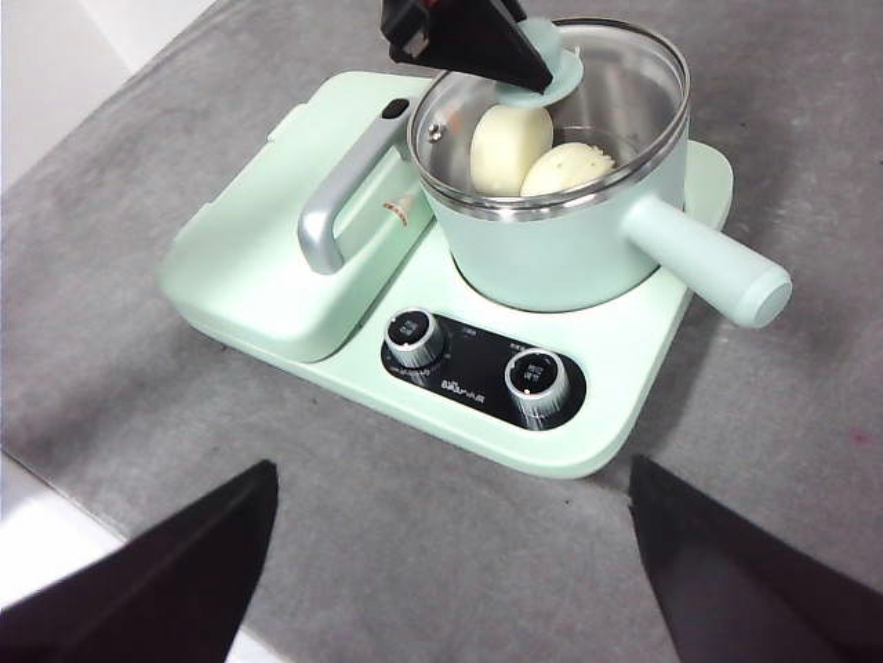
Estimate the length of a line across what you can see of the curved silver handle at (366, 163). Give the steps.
Physical span: about 12.9 cm
Opposite edges: (307, 262), (405, 100)
Apparent span = sqrt((405 - 307)^2 + (262 - 100)^2) = 189 px
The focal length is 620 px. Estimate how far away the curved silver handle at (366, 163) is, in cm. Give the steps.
Depth = focal length * physical span / apparent span = 620 * 12.9 / 189 = 42.3 cm
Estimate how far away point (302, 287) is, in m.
0.401
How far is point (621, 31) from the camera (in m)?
0.363
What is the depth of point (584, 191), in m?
0.306
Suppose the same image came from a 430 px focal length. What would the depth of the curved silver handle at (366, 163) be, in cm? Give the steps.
Depth = focal length * physical span / apparent span = 430 * 12.9 / 189 = 29.3 cm
